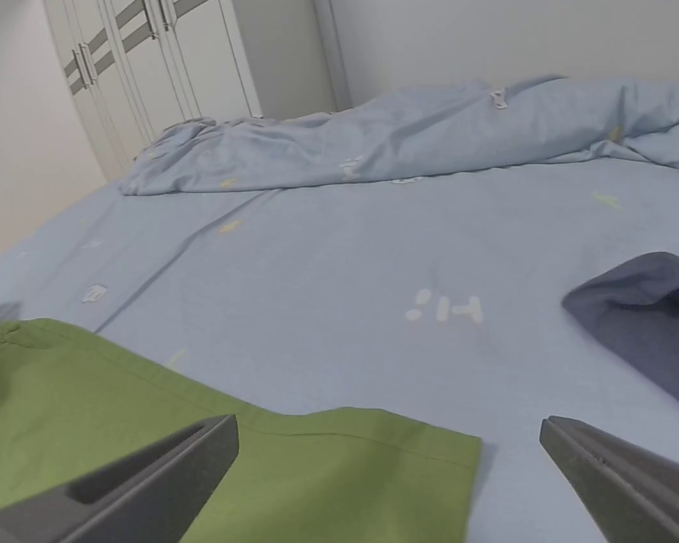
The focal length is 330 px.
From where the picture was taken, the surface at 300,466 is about 14 cm away.
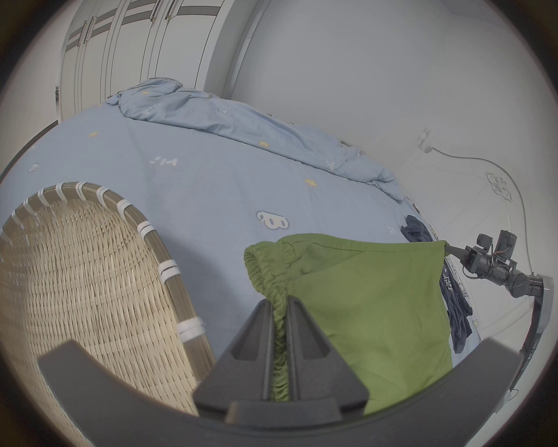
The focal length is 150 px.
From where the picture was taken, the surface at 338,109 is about 111 cm away.
